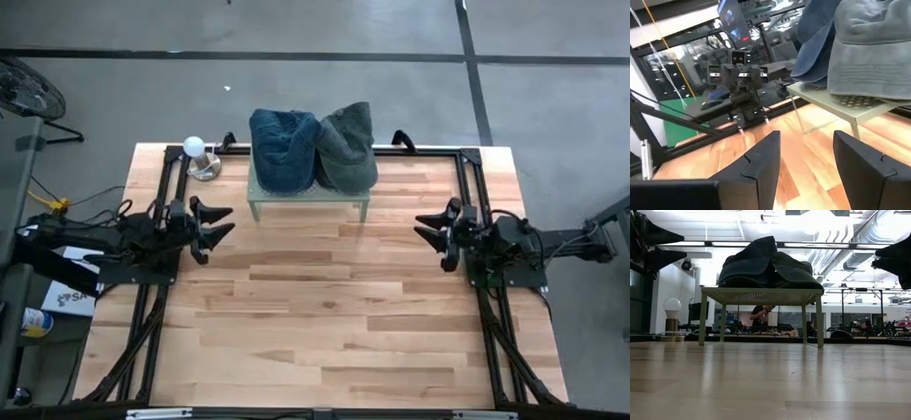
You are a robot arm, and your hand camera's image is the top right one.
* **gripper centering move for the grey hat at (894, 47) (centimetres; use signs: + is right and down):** +12.0, -4.0
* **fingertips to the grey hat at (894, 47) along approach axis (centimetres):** 15.7
